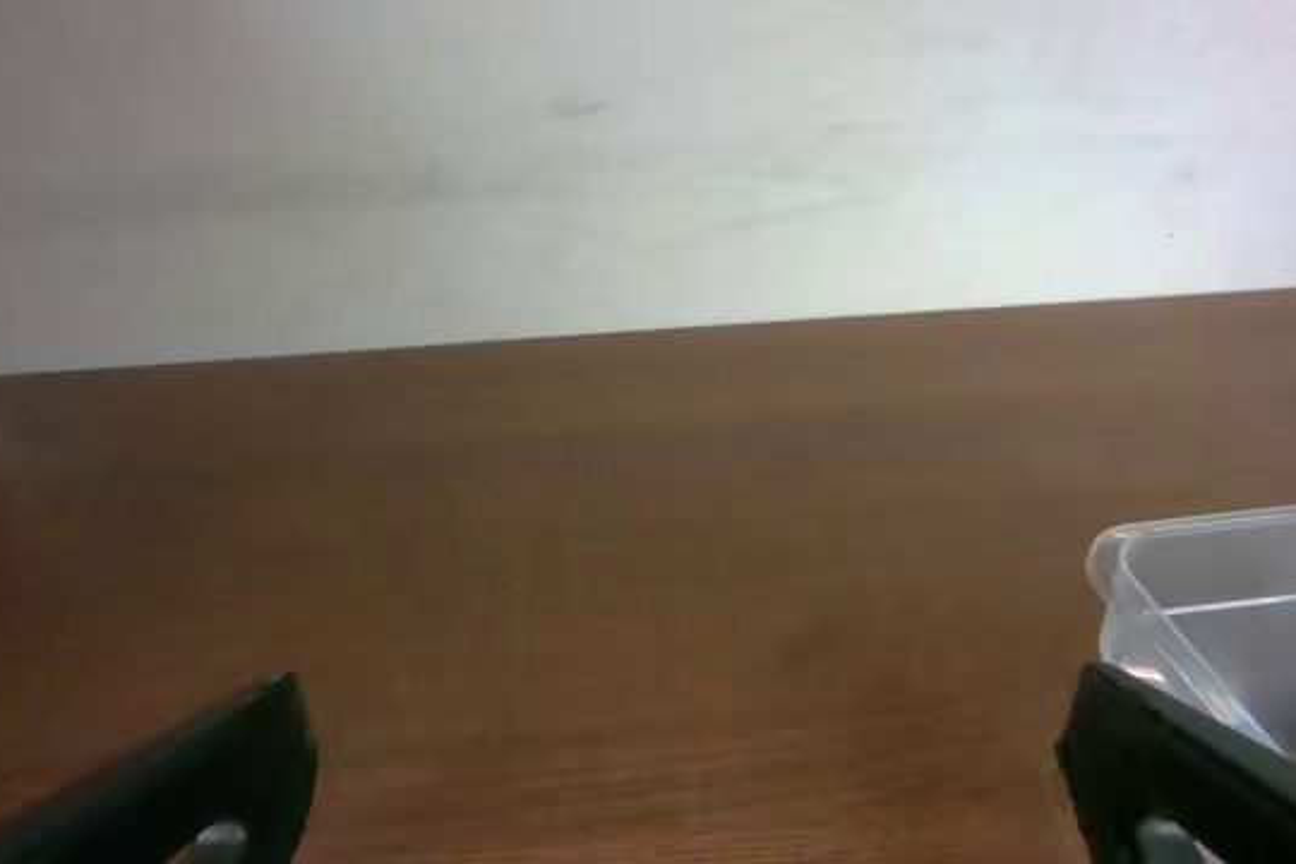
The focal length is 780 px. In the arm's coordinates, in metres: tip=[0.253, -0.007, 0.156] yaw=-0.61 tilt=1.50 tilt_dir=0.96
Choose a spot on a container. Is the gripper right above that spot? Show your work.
Container: at (1282, 615)
Where the gripper would land: below the picture
Error right in the picture ≈ 0.193 m
Error up in the picture ≈ 0.129 m
Picture right, in the arm's axes = (cos(yaw), sin(yaw)) = (cos(-0.61), sin(-0.61)) = (0.820, -0.573)
Picture up, in the arm's axes = (-sin(yaw), cos(yaw)) = (0.573, 0.820)
Move = error right × picture right + error up × picture up = 0.193 × (0.820, -0.573) + 0.129 × (0.573, 0.820) = (0.232, -0.005) m
Target = tip + move = (0.253, -0.007) + (0.232, -0.005) = (0.485, -0.012) m
Distance to move = √(0.232² + (-0.005)²) = 0.232 m
Lined up (within 0.02 m)? 0.232 ≥ 0.02, so no
